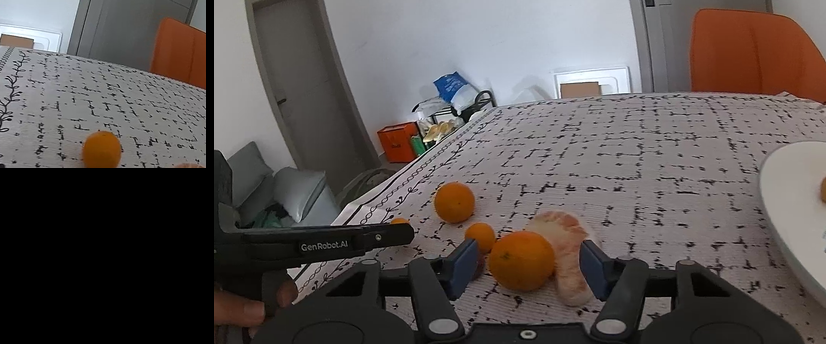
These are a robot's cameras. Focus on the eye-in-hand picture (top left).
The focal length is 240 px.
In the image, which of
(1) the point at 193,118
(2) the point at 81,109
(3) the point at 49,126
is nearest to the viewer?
(3) the point at 49,126

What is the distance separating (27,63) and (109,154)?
270 millimetres

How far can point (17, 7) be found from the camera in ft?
5.060

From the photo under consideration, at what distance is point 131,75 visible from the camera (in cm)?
51.9

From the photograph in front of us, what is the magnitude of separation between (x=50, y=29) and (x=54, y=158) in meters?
1.560

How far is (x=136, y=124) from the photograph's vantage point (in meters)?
0.308

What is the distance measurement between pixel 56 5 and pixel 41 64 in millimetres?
1309

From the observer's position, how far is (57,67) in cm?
43.0

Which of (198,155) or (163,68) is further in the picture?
(163,68)

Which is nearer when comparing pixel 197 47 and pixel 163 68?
pixel 163 68

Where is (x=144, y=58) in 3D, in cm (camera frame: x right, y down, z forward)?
(33.6, -21.0, 188.3)

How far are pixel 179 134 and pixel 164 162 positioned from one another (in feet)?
0.261

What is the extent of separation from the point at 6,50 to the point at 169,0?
5.206 feet

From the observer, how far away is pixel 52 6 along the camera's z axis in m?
1.597

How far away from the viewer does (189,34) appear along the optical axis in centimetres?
89.7

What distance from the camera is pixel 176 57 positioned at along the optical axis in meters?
0.835

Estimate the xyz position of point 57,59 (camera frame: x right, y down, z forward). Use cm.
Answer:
(-9.1, -5.1, 47.1)

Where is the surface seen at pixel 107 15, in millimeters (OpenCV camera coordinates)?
(40, -510, 1694)

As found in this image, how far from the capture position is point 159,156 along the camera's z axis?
0.858 ft

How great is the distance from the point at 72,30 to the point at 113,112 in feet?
4.757

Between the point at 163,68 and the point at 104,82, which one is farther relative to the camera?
the point at 163,68

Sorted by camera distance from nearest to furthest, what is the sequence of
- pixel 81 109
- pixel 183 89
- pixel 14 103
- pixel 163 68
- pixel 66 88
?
pixel 14 103
pixel 81 109
pixel 66 88
pixel 183 89
pixel 163 68

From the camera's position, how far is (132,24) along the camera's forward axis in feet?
5.759
